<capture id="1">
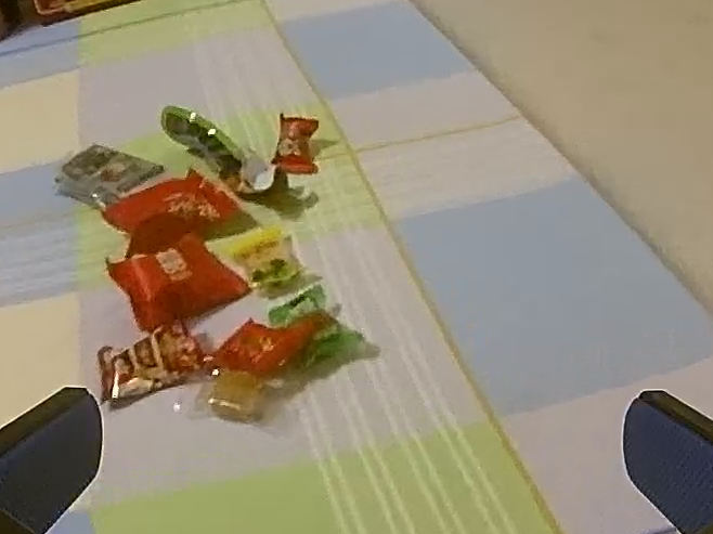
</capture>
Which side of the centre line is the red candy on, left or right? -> left
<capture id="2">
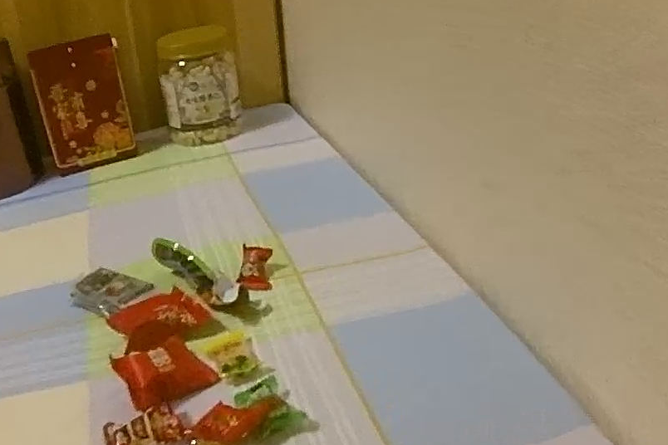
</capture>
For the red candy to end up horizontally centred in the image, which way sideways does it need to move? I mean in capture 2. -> right
